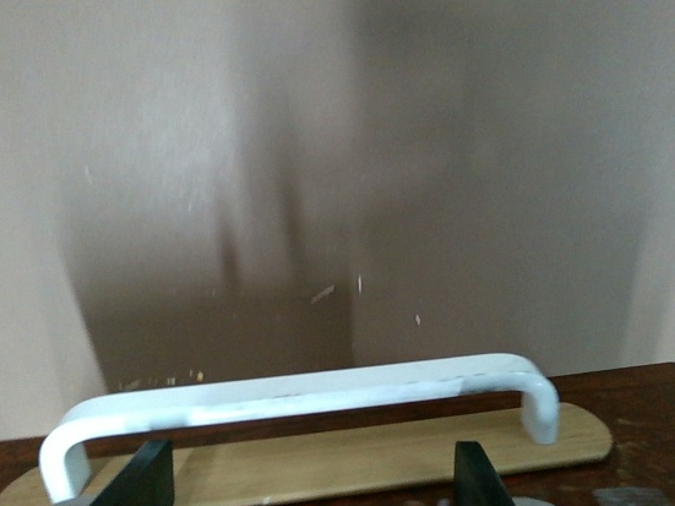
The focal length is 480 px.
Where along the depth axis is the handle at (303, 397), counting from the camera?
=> 15.8 centimeters from the camera.
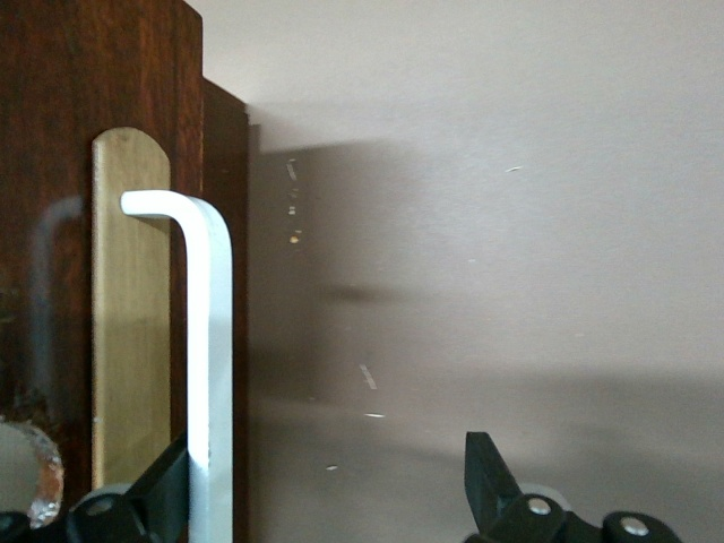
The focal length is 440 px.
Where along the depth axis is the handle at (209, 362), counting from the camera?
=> 13.3 centimeters from the camera.
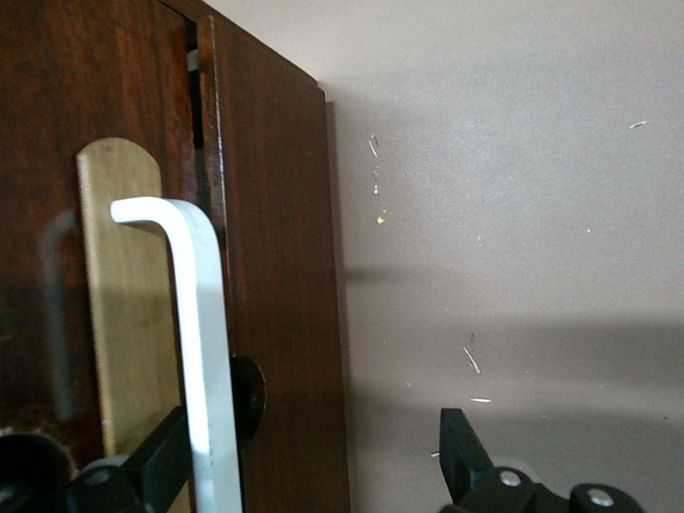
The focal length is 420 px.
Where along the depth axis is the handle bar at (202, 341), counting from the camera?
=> 12.3 centimeters from the camera.
